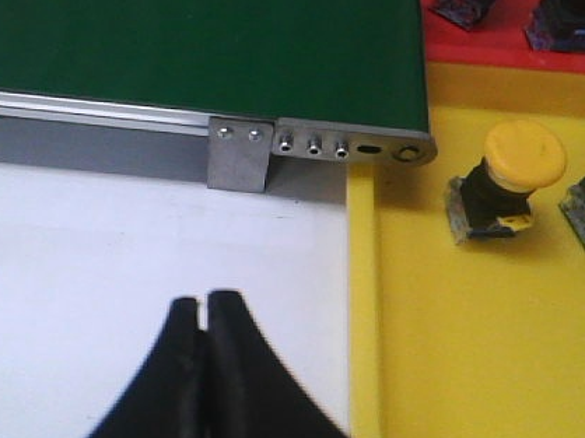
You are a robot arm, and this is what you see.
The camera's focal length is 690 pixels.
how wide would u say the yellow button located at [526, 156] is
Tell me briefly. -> It measures about 3.6 centimeters.
